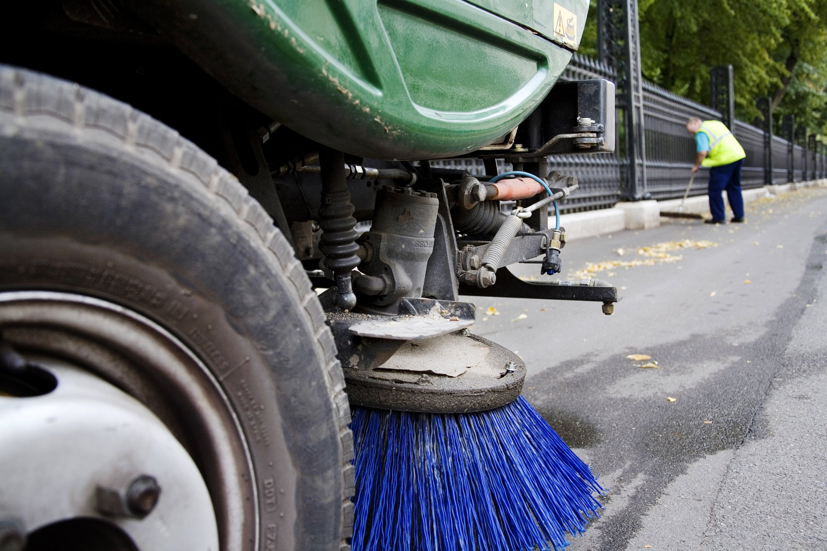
- the brush head disc near 441,377 longest visible dimension (feet): 1.1
- depth to the blue hydraulic hose near 540,182 (feet): 7.6
- the brush head disc near 441,377 depth (from camera) (feet): 6.0
